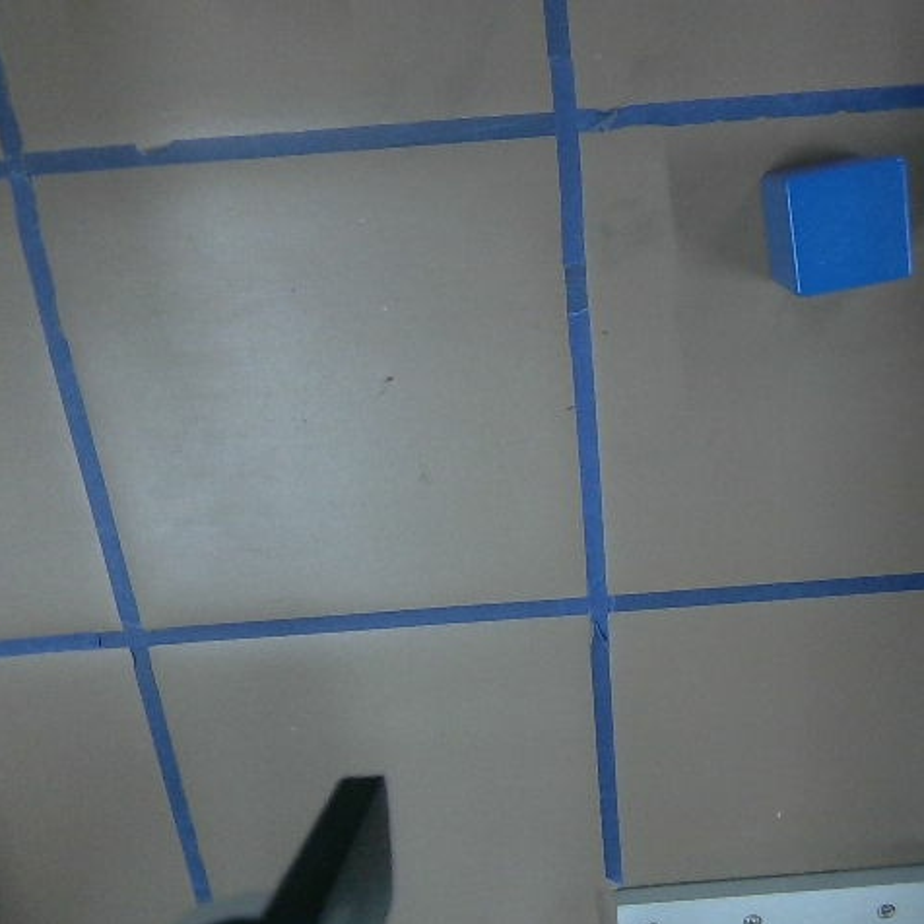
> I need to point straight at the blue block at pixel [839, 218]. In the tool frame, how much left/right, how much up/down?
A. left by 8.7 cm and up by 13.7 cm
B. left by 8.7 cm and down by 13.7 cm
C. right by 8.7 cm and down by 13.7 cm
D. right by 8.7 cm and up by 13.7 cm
D. right by 8.7 cm and up by 13.7 cm
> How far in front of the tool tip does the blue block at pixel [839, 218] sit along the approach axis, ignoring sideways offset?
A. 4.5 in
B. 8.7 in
B. 8.7 in
